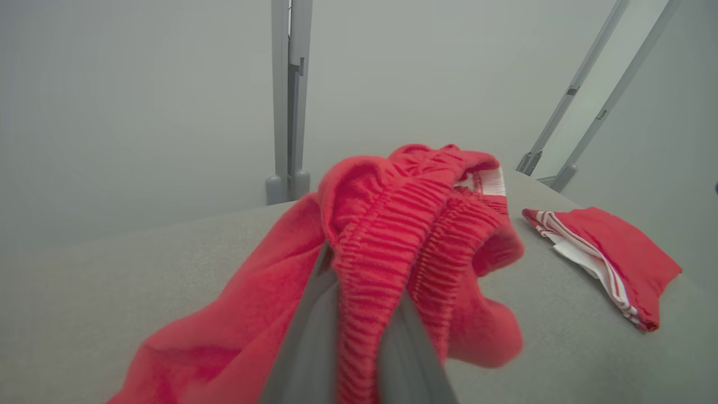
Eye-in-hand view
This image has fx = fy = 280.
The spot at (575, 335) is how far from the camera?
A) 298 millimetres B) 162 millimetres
A
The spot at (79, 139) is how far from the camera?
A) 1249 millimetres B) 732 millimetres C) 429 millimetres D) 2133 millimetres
C
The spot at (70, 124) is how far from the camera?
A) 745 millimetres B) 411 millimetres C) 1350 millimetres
B
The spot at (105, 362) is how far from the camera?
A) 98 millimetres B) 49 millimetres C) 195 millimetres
C
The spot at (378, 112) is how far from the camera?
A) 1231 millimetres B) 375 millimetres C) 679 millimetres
C
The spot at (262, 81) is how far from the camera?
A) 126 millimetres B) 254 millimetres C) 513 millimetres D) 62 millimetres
C
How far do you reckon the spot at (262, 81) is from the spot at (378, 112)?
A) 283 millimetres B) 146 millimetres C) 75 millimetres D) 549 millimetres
A
